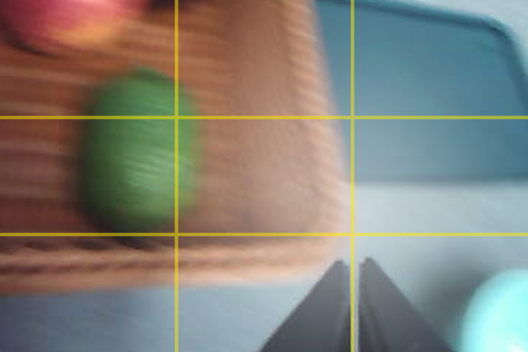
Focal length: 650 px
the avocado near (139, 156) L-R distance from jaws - 4 inches to the left
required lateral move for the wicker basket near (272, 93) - left
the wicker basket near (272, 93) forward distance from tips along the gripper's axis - 9 inches
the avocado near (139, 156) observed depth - 11 inches
